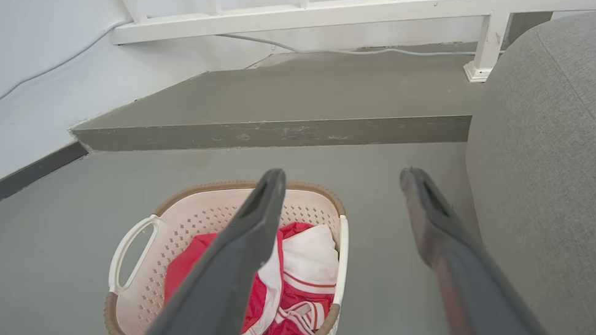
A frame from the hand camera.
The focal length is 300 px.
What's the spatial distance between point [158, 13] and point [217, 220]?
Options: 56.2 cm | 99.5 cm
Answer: 56.2 cm
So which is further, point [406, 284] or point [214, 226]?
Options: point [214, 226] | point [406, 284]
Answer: point [214, 226]
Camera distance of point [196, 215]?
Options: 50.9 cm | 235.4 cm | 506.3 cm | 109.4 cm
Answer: 50.9 cm
